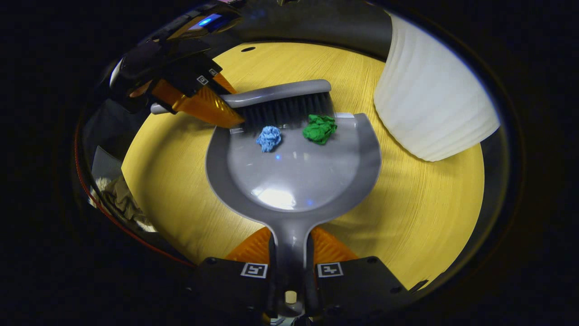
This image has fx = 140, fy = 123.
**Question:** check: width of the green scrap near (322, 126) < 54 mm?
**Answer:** Yep.

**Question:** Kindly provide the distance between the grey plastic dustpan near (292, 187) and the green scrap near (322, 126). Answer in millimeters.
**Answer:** 93 mm.

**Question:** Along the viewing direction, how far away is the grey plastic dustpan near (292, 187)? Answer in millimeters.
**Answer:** 170 mm.

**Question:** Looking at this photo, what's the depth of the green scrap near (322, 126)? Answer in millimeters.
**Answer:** 171 mm.

